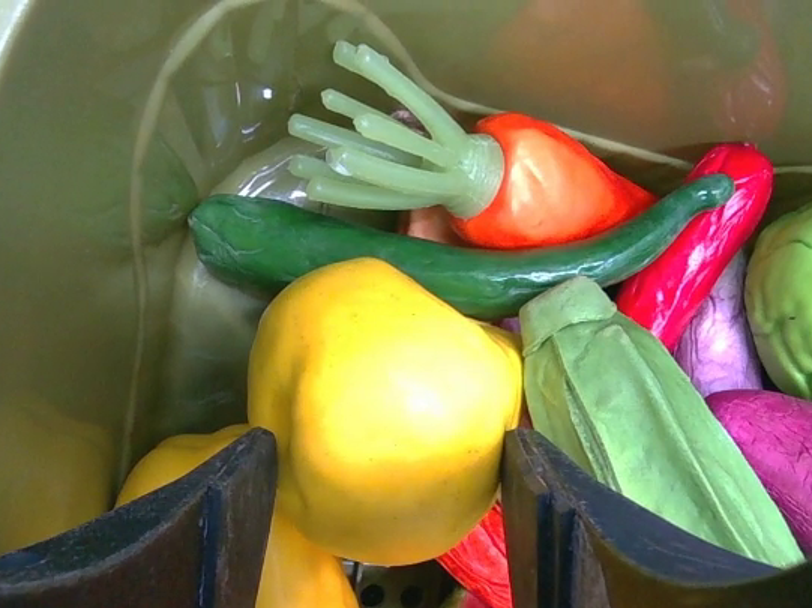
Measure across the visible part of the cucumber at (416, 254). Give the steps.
Real size ≈ 14.0 cm
Opposite edges: (202, 263), (670, 244)
Size in the image = √((670 - 202)² + (263 - 244)²) = 468 px
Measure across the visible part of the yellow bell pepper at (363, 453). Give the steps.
Real size ≈ 6.3 cm
Opposite edges: (333, 552), (416, 282)
Size in the image = √((416 - 333)² + (552 - 282)²) = 282 px
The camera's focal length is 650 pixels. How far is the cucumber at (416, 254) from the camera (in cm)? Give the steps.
Depth = focal length × real size / size in the image = 650 × 14.0 / 468 = 19.4 cm
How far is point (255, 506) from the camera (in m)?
0.127
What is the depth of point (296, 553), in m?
0.169
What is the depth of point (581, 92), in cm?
18.7
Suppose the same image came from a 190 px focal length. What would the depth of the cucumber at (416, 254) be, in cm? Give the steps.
Depth = focal length × real size / size in the image = 190 × 14.0 / 468 = 5.7 cm
